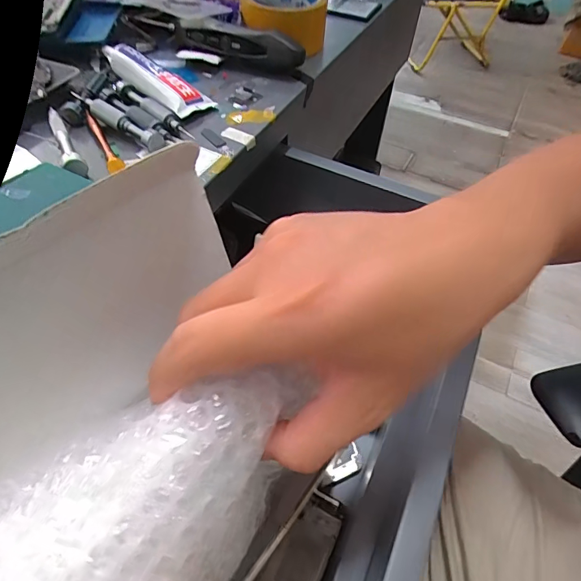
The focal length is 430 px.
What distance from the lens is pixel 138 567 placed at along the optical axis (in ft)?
0.47

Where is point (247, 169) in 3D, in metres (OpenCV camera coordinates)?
(-0.038, -0.107, 0.374)

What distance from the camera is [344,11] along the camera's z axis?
0.58 m

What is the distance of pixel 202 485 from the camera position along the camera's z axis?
0.16 m

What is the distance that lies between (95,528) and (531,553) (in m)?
0.37

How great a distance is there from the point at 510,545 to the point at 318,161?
393mm

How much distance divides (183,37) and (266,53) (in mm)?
97

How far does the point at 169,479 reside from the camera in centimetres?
15.3

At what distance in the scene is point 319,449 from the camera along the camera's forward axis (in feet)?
0.58

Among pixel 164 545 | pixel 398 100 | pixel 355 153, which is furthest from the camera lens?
pixel 398 100

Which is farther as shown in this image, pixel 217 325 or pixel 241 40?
pixel 241 40

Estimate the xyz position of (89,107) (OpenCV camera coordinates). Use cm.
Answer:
(-17.7, -16.0, 37.4)

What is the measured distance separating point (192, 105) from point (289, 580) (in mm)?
393

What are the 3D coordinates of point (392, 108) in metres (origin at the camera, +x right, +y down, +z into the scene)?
(0.472, -0.844, 1.972)

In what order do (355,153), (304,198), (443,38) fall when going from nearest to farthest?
(304,198)
(355,153)
(443,38)

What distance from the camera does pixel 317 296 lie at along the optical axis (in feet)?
0.49

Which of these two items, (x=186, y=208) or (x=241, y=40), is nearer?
(x=186, y=208)

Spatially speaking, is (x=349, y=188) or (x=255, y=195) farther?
(x=255, y=195)

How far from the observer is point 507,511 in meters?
0.37

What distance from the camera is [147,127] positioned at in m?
0.35

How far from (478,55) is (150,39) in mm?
2517

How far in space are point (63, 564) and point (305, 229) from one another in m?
0.14

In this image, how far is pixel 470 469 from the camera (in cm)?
40.0
